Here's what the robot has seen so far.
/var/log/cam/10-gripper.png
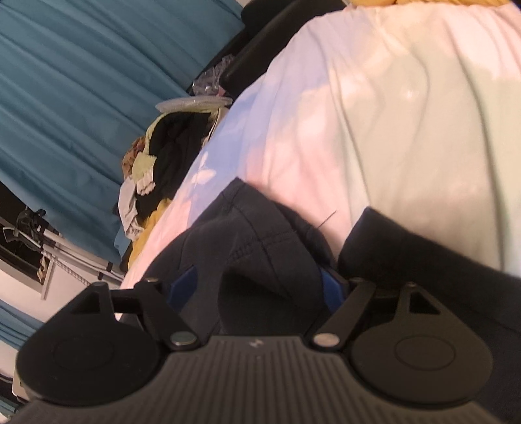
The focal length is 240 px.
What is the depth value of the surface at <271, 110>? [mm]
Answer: 309 mm
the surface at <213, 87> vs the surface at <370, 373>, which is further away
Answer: The surface at <213, 87>
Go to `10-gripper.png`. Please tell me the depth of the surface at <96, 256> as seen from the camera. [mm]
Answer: 1006 mm
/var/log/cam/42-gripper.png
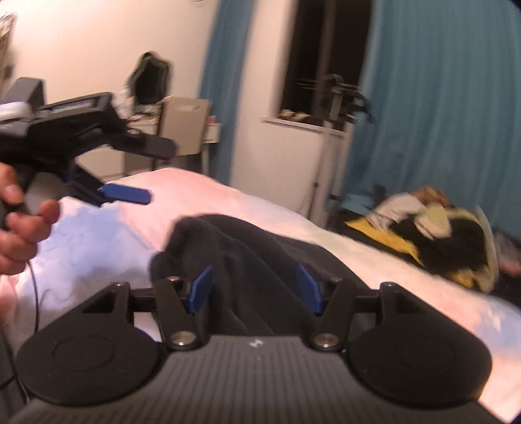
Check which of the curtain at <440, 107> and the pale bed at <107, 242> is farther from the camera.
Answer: The curtain
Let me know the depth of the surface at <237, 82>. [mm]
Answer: 1749 mm
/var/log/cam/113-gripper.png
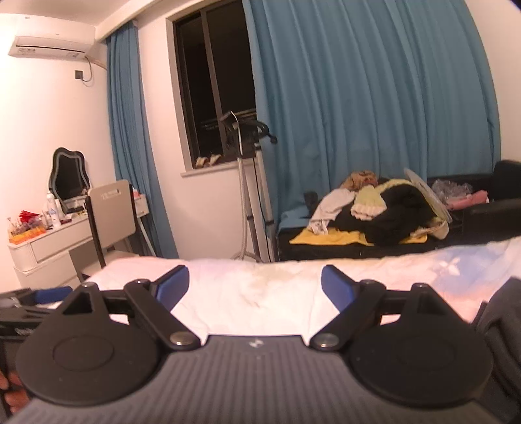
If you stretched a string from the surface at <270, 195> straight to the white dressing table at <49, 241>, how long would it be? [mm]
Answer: 1345 mm
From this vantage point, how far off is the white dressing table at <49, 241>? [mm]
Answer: 1005 mm
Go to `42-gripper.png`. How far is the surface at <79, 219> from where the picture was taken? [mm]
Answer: 435 mm
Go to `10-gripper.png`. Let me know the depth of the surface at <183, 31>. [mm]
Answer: 1077 mm
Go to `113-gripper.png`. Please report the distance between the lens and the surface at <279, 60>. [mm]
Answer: 1288 mm
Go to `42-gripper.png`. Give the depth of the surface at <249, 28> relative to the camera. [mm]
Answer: 1569 mm
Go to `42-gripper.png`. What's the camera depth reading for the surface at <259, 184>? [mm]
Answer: 1917 mm
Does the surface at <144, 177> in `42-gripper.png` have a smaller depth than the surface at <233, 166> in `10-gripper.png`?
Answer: No
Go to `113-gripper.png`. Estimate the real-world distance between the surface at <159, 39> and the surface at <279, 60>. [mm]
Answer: 1125 mm
